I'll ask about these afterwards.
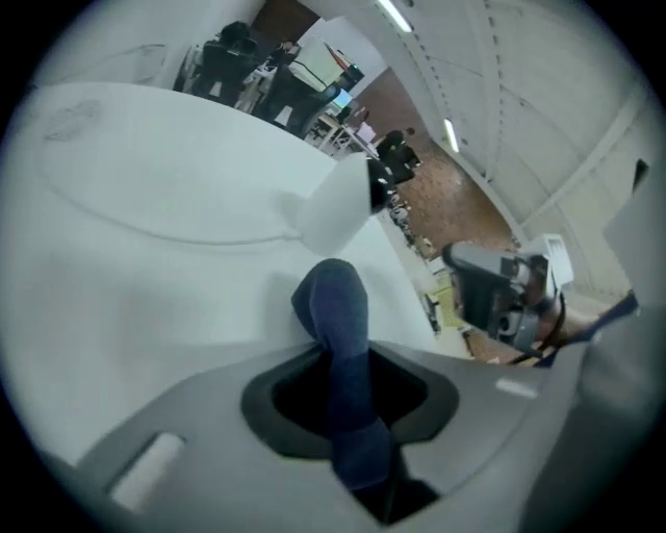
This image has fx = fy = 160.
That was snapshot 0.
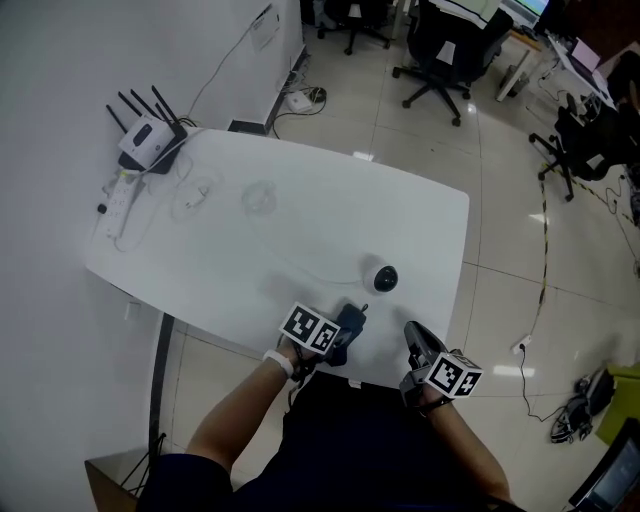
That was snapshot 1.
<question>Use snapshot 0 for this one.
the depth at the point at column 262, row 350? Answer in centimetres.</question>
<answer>Approx. 9.3cm</answer>
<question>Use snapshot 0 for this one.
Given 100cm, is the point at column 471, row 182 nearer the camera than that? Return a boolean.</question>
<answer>False</answer>
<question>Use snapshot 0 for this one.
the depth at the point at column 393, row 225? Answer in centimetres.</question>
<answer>Approx. 348.5cm</answer>
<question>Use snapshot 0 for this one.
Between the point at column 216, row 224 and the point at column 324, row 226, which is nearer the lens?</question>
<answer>The point at column 216, row 224</answer>
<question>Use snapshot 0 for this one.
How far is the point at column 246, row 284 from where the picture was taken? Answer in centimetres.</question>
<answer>Approx. 10.8cm</answer>
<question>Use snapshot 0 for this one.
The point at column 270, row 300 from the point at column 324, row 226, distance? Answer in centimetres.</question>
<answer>Approx. 9.4cm</answer>
